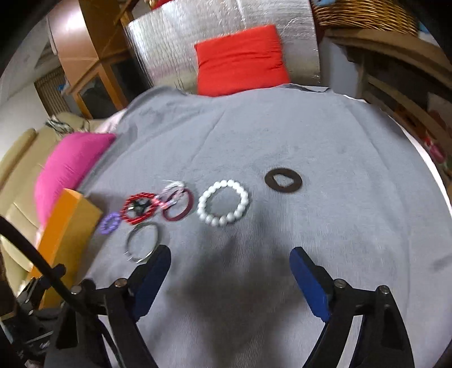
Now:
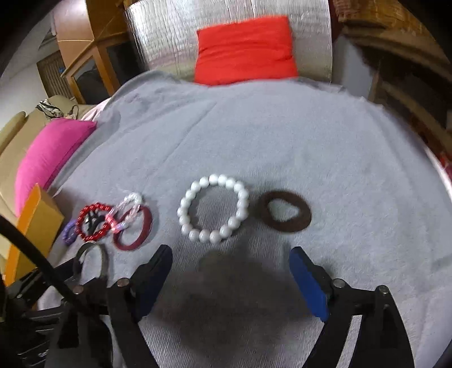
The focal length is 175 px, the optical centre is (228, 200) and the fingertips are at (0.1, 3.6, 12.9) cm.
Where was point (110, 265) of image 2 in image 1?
[163, 235]
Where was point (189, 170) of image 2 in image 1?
[215, 163]
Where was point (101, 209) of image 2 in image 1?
[146, 197]
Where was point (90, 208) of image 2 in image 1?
[136, 197]
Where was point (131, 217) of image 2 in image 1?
[178, 195]
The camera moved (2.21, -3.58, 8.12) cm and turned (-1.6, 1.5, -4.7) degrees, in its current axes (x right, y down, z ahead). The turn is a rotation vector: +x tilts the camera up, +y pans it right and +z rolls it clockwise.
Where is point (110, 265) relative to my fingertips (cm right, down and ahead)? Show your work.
Match in image 1: (163, 235)
Lens distortion: too large to triangulate
Depth ≈ 14.1 cm
Right of the camera ≈ -12.2 cm
Down from the camera ≈ 6.7 cm
Offset = (right, down, depth) − fingertips = (-12.2, 6.7, 14.1) − (0.1, 3.6, 12.9) = (-12.3, 3.1, 1.2) cm
Between the fingers? no
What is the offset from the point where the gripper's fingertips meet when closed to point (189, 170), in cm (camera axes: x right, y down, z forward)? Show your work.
Match in image 1: (215, 163)
Lens distortion: small
Corrected for the turn = (215, 163) rotated by (1.6, -1.5, 4.7) degrees = (214, 157)
Disparity in x = 214 − 189 = 25 px
Pixels from centre = 214 − 228 = -14 px
Depth = (focal length × move right − pixels from centre × move ahead) ÷ disparity = (175 × 2.21 − (-14) × 8.12) ÷ 25 = (386.75 − (-113.68)) ÷ 25 = 500.43 ÷ 25 = 20.0 cm
Right of the camera ≈ -4.6 cm
Down from the camera ≈ -3.5 cm
Offset = (right, down, depth) − fingertips = (-4.6, -3.5, 20.0) − (0.1, 3.6, 12.9) = (-4.7, -7.1, 7.1) cm
Between the fingers? no
